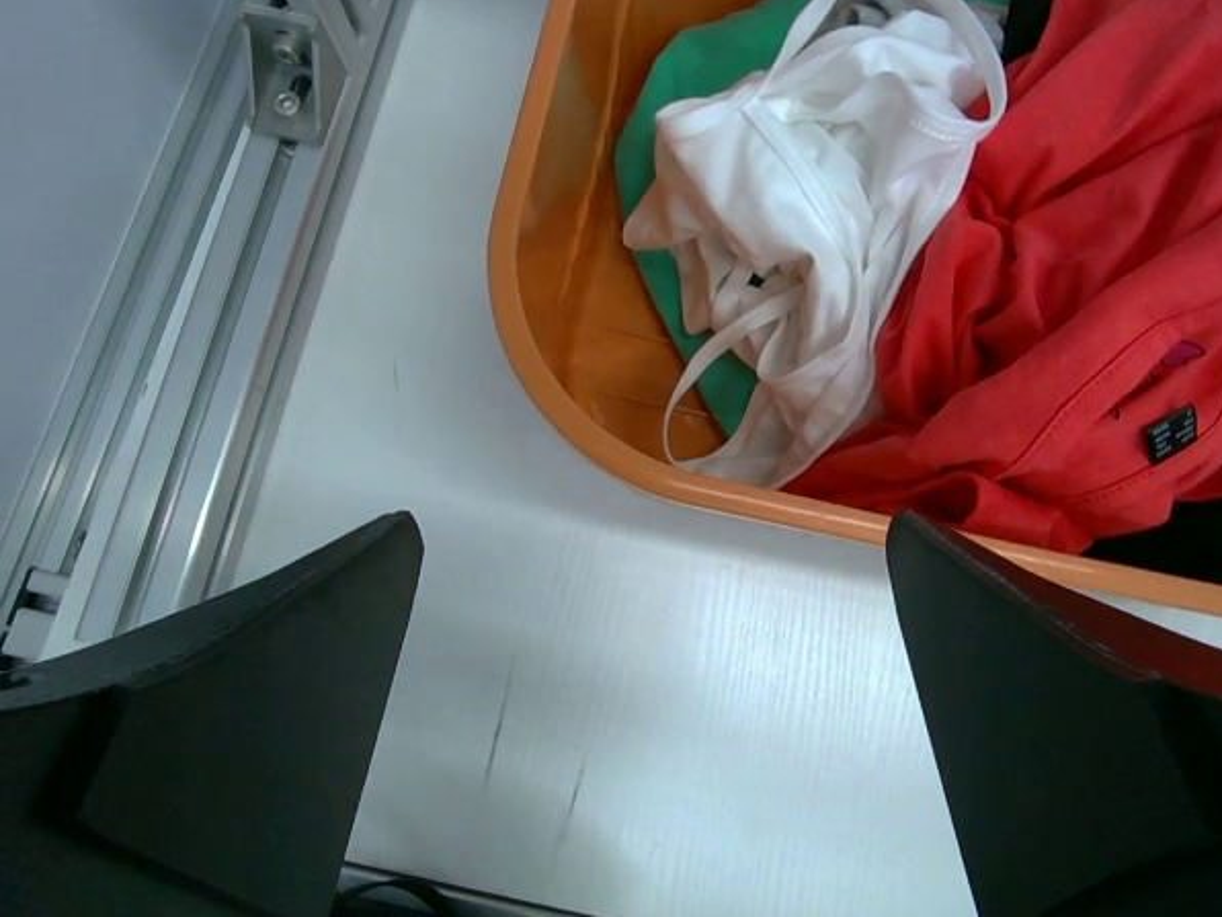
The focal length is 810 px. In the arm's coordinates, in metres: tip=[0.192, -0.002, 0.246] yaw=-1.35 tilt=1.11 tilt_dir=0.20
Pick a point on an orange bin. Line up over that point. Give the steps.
Orange bin: pixel (595, 357)
Going straight down, the gripper lands at: (635, 585)
Offset right in the image ≈ -0.020 m
Offset up in the image ≈ 0.104 m
Image right, in the arm's axes = (cos(yaw), sin(yaw)) = (cos(-1.35), sin(-1.35)) = (0.219, -0.976)
Image up, in the arm's axes = (-sin(yaw), cos(yaw)) = (0.976, 0.219)
Move = offset right · image right + offset up · image up = -0.020 · (0.219, -0.976) + 0.104 · (0.976, 0.219) = (0.097, 0.042) m
Goal = tip + move = (0.192, -0.002) + (0.097, 0.042) = (0.289, 0.040) m
Distance to move = √(0.097² + 0.042²) = 0.106 m
Lined up to begin with (within 0.02 m)? 0.106 ≥ 0.02, so no
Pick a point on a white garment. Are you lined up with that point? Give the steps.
White garment: pixel (808, 179)
Going straight down, the gripper lands at: (635, 585)
Offset right in the image ≈ 0.057 m
Offset up in the image ≈ 0.131 m
Image right, in the arm's axes = (cos(yaw), sin(yaw)) = (cos(-1.35), sin(-1.35)) = (0.219, -0.976)
Image up, in the arm's axes = (-sin(yaw), cos(yaw)) = (0.976, 0.219)
Move = offset right · image right + offset up · image up = 0.057 · (0.219, -0.976) + 0.131 · (0.976, 0.219) = (0.140, -0.027) m
Goal = tip + move = (0.192, -0.002) + (0.140, -0.027) = (0.332, -0.029) m
Distance to move = √(0.140² + (-0.027)²) = 0.143 m
Lined up (within 0.02 m)? 0.143 ≥ 0.02, so no
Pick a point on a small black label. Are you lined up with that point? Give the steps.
Small black label: pixel (1169, 435)
Going straight down, the gripper lands at: (635, 585)
Offset right in the image ≈ 0.155 m
Offset up in the image ≈ 0.036 m
Image right, in the arm's axes = (cos(yaw), sin(yaw)) = (cos(-1.35), sin(-1.35)) = (0.219, -0.976)
Image up, in the arm's axes = (-sin(yaw), cos(yaw)) = (0.976, 0.219)
Move = offset right · image right + offset up · image up = 0.155 · (0.219, -0.976) + 0.036 · (0.976, 0.219) = (0.069, -0.143) m
Goal = tip + move = (0.192, -0.002) + (0.069, -0.143) = (0.261, -0.145) m
Distance to move = √(0.069² + (-0.143)²) = 0.159 m
Lined up (within 0.02 m)? 0.159 ≥ 0.02, so no
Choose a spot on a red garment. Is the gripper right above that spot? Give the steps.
Red garment: pixel (1114, 280)
Going straight down, the gripper lands at: (635, 585)
Offset right in the image ≈ 0.142 m
Offset up in the image ≈ 0.083 m
Image right, in the arm's axes = (cos(yaw), sin(yaw)) = (cos(-1.35), sin(-1.35)) = (0.219, -0.976)
Image up, in the arm's axes = (-sin(yaw), cos(yaw)) = (0.976, 0.219)
Move = offset right · image right + offset up · image up = 0.142 · (0.219, -0.976) + 0.083 · (0.976, 0.219) = (0.112, -0.120) m
Goal = tip + move = (0.192, -0.002) + (0.112, -0.120) = (0.304, -0.122) m
Distance to move = √(0.112² + (-0.120)²) = 0.164 m
Lined up (within 0.02 m)? 0.164 ≥ 0.02, so no
